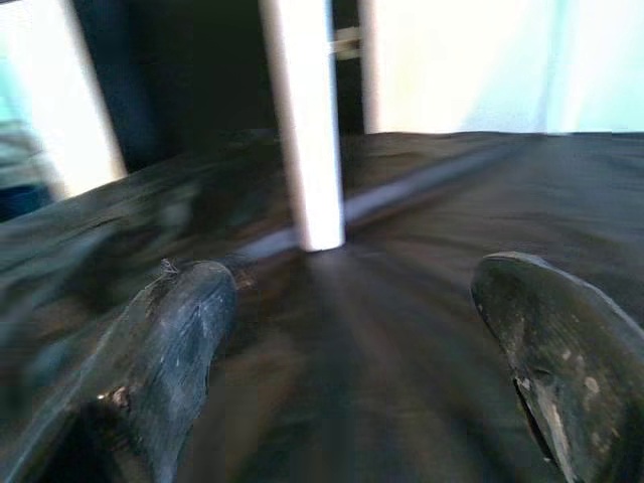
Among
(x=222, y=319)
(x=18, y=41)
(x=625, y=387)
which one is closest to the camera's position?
(x=625, y=387)

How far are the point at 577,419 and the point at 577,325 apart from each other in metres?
0.01

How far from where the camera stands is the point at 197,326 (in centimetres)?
7.5

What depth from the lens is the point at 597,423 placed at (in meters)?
0.06

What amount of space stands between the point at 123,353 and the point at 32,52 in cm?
103.1

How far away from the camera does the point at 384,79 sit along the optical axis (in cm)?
79.8

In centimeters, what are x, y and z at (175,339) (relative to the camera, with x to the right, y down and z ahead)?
(-2.5, 1.7, 6.8)

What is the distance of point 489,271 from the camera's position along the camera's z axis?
0.09 m

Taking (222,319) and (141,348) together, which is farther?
(222,319)

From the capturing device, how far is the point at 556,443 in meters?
0.07

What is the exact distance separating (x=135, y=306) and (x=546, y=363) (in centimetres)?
7.6

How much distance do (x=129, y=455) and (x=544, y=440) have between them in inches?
2.95

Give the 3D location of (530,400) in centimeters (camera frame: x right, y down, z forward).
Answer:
(4.0, 3.1, 7.7)

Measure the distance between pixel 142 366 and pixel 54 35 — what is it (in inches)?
40.01

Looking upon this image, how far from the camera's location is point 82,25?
34.08 inches

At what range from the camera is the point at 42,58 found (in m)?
0.84

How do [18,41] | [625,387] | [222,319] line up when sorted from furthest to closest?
[18,41], [222,319], [625,387]

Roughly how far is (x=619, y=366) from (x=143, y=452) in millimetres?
73

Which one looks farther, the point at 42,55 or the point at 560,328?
the point at 42,55

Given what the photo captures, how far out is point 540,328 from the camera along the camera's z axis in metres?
0.07

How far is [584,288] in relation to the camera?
0.07 meters

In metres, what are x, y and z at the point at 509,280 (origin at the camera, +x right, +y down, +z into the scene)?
(0.038, 0.009, 0.082)

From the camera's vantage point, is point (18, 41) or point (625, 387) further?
point (18, 41)
